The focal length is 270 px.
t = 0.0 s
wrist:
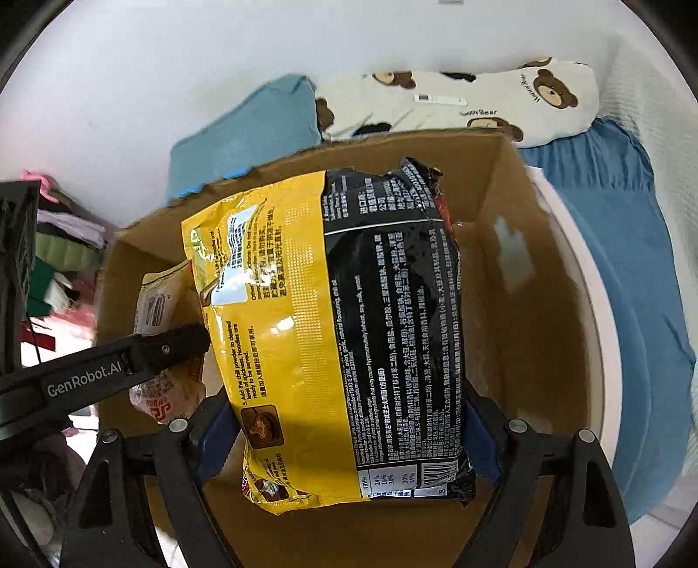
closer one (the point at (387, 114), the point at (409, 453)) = point at (409, 453)
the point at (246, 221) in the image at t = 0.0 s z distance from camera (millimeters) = 85
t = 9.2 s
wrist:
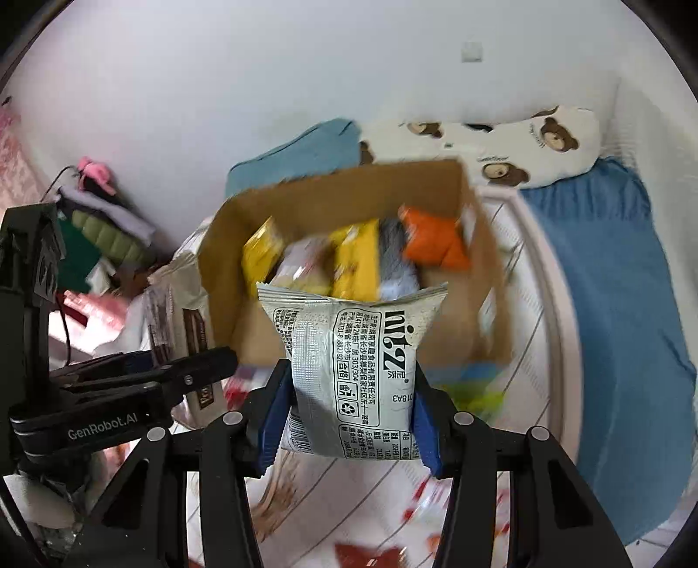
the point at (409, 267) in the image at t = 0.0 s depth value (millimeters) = 75
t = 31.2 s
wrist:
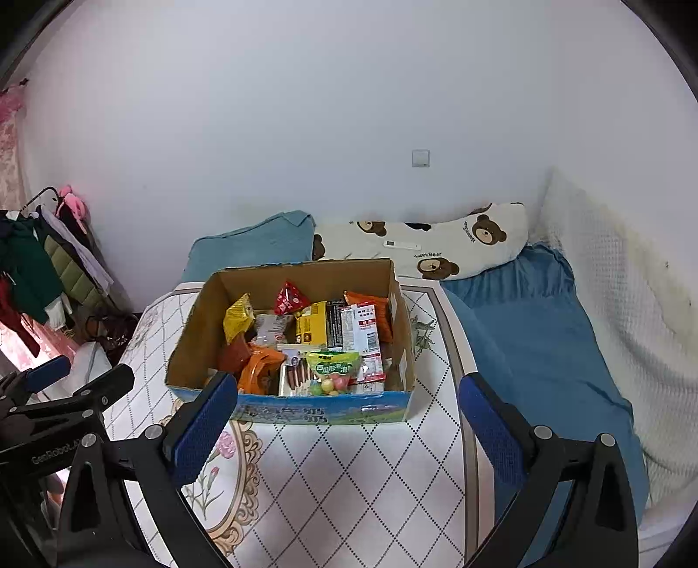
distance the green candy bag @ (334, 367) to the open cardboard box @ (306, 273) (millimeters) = 191
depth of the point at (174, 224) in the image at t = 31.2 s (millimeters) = 1272
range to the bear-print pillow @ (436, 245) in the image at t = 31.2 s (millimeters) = 1107
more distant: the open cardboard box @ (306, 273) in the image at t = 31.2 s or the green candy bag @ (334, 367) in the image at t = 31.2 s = open cardboard box
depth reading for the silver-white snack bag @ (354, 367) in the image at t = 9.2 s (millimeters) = 102
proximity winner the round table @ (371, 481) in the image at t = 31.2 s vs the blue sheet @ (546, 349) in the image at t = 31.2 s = round table
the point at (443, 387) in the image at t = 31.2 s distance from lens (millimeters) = 386
